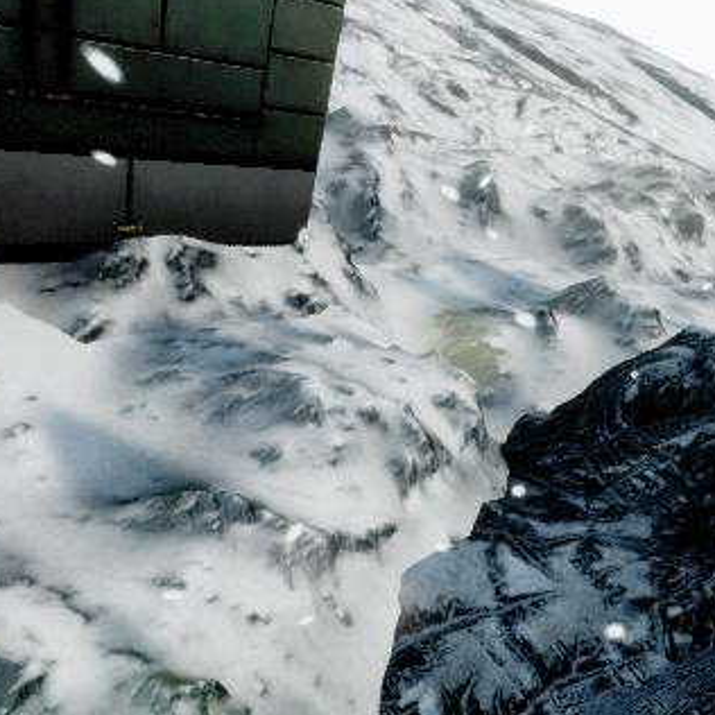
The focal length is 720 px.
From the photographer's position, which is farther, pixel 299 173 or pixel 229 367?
pixel 299 173

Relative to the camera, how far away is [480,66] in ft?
69.2

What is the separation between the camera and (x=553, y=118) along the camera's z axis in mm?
18800

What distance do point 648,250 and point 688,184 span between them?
5.42m

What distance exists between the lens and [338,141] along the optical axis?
1055 cm

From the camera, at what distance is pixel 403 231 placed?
9.27 m

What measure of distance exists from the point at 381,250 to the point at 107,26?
4037 millimetres

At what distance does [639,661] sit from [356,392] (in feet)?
7.73

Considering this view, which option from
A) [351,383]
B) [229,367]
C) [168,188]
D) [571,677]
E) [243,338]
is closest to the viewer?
[571,677]

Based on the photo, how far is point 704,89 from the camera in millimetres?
39431

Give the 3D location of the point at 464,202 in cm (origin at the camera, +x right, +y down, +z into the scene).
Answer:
(153, -211, 1038)

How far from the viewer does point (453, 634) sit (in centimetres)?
380

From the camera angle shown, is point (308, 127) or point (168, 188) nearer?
point (168, 188)

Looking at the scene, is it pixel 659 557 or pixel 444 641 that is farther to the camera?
pixel 659 557

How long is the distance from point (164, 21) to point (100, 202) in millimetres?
1402

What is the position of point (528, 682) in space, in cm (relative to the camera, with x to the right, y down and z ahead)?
(89, 169, 353)

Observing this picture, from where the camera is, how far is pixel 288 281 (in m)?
6.89

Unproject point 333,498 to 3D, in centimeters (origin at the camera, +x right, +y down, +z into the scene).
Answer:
(-13, 85, 423)

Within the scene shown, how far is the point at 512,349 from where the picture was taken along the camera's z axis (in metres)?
6.99

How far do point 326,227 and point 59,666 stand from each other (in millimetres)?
5610

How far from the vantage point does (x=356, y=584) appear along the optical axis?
12.9 feet

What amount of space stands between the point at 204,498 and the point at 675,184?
14.6m

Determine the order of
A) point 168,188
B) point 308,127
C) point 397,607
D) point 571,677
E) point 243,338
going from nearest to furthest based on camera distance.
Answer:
point 571,677, point 397,607, point 243,338, point 168,188, point 308,127
